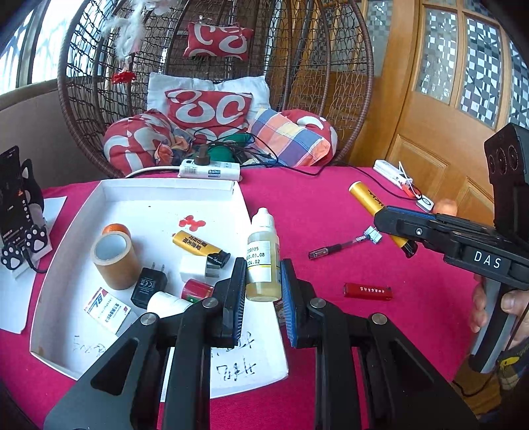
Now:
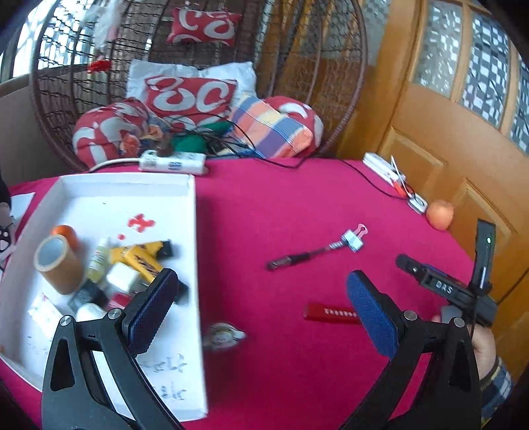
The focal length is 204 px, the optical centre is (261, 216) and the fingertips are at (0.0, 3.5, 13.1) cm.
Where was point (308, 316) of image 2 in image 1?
[348, 293]
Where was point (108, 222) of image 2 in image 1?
[158, 223]
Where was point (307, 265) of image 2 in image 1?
[340, 255]
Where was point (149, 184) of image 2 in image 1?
[194, 189]
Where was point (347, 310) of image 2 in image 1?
[377, 288]
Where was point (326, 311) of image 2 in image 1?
[361, 289]
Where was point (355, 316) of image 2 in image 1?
[384, 293]
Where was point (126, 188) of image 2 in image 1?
[171, 192]
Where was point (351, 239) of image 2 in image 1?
[372, 233]
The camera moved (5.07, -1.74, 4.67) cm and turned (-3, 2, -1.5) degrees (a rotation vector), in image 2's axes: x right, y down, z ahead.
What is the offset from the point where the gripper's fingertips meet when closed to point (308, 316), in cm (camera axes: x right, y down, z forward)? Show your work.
Same point in image 1: (348, 293)
Lens distortion: large, but it mostly cancels out here
Without the rotation = (348, 293) rotated by (3, -2, 1.5) degrees = (336, 282)
Disparity in y = 282 - 316 = -34 px
Pixels from centre = 282 - 216 = 66 px
Depth = (focal length * move down - pixels from centre * move ahead) / disparity = (204 * (-1.74) - 66 * 4.67) / (-34) = (-354.96 - 308.22) / (-34) = -663.18 / (-34) = 19.5 cm
Right of the camera ≈ 5.0 cm
Down from the camera ≈ 10.6 cm
From the fingertips = (right, down, depth) - fingertips = (5.0, 10.6, 19.5) - (0.0, 3.5, 13.1) = (5.0, 7.1, 6.4) cm
Between the fingers? no
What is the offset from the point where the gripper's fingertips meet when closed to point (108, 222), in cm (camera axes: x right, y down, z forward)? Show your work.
Same point in image 1: (158, 223)
Lens distortion: too large to triangulate
Depth by eye ≈ 23.0 cm
Right of the camera ≈ -21.9 cm
Down from the camera ≈ 0.9 cm
From the fingertips = (right, down, depth) - fingertips = (-21.9, 0.9, 23.0) - (0.0, 3.5, 13.1) = (-21.9, -2.6, 9.9) cm
Between the fingers? no
